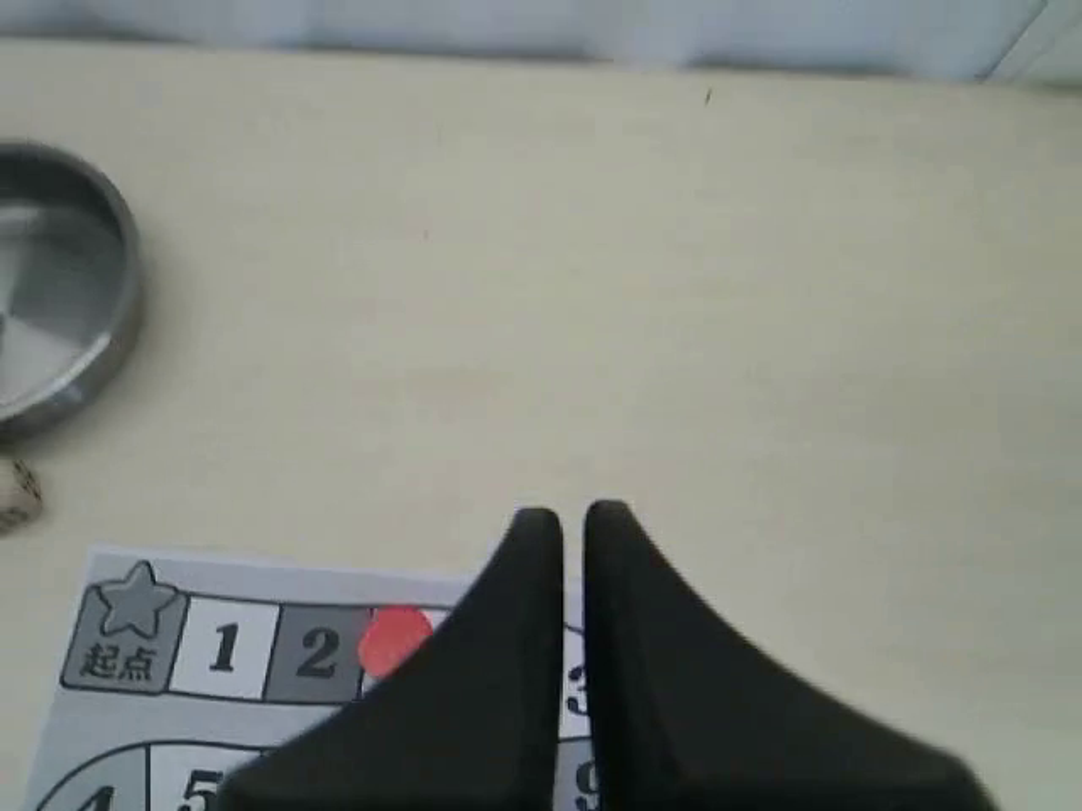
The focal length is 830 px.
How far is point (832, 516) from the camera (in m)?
0.468
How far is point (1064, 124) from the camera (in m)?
0.595
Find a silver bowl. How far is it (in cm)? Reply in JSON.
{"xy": [70, 252], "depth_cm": 51.3}
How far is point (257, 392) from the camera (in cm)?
48.3
